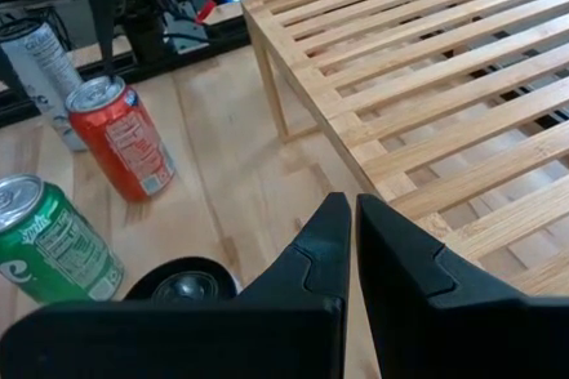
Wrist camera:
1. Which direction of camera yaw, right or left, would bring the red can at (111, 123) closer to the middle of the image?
left
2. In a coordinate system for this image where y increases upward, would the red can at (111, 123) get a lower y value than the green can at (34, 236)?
no
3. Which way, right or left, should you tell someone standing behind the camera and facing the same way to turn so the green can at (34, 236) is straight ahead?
left
